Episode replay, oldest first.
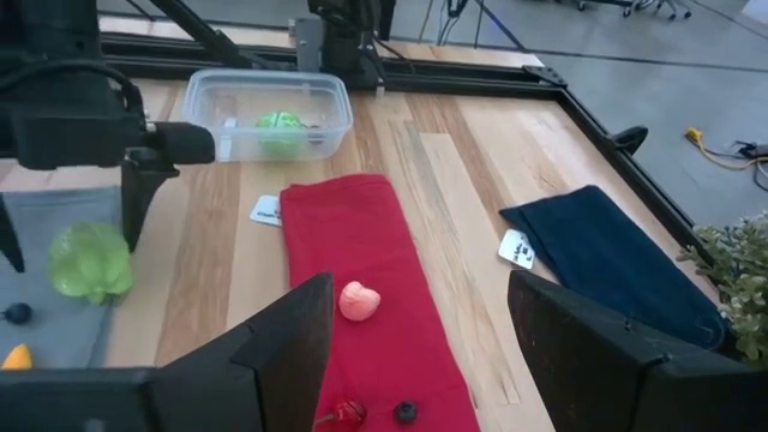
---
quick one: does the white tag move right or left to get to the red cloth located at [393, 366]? left
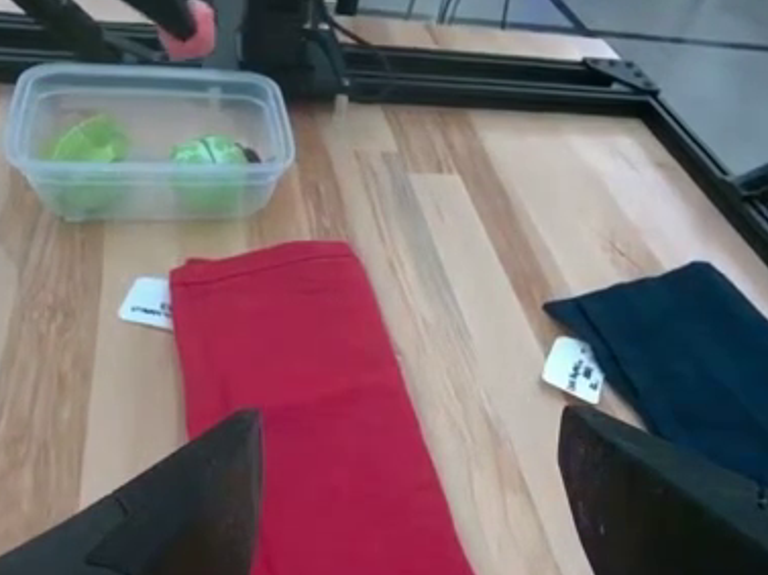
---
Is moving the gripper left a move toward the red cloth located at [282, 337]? yes
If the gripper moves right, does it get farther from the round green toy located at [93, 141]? yes
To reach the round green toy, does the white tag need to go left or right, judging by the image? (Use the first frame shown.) left
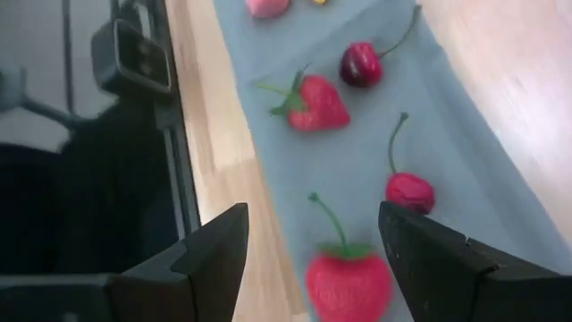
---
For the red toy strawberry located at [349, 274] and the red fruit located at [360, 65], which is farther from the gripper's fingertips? the red fruit
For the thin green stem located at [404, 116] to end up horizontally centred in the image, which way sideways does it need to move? left
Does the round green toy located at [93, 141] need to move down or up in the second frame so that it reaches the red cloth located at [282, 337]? down
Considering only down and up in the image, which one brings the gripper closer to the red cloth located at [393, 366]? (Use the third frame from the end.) down
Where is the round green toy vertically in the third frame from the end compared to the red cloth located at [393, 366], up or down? up
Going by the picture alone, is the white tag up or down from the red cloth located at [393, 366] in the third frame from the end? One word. up
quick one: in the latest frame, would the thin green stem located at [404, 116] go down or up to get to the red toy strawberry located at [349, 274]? down
